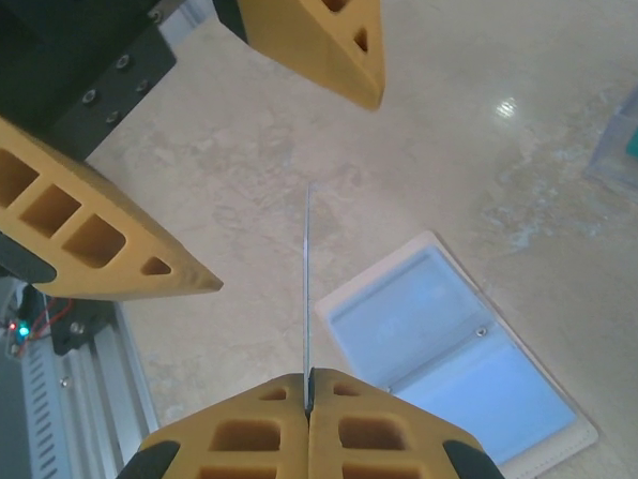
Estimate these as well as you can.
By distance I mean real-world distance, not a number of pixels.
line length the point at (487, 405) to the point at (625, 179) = 17.6 centimeters
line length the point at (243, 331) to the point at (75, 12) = 26.9 centimeters
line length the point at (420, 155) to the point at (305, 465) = 32.6 centimeters
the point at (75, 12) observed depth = 11.2 centimeters
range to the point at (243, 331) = 34.4 centimeters
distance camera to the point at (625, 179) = 28.3 centimeters
